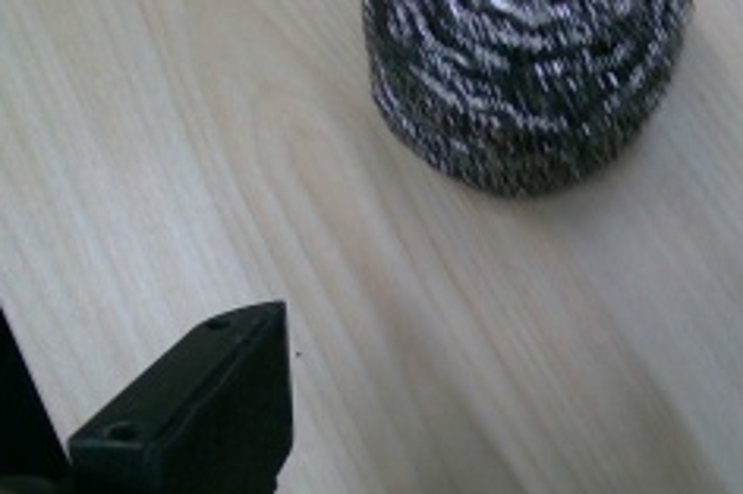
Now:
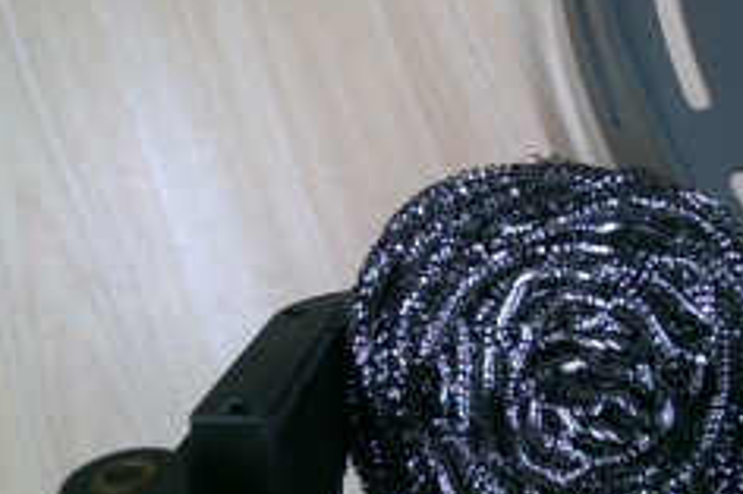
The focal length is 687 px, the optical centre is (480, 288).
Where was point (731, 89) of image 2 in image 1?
out of view
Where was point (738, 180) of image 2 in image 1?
out of view
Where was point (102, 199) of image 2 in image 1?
out of view
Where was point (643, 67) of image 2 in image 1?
out of view
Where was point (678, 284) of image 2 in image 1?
out of view
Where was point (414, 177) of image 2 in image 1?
out of view
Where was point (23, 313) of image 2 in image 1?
out of view
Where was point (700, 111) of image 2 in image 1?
out of view
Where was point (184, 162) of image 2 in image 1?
out of view
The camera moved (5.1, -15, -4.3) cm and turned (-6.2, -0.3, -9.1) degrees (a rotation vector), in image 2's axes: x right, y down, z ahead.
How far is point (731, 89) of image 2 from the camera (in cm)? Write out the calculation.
Same point in image 1: out of view, so can't triangulate
Depth by eye ≈ 20.1 cm
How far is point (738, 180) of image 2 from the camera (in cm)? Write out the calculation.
Same point in image 1: out of view, so can't triangulate
Depth by eye ≈ 19.8 cm
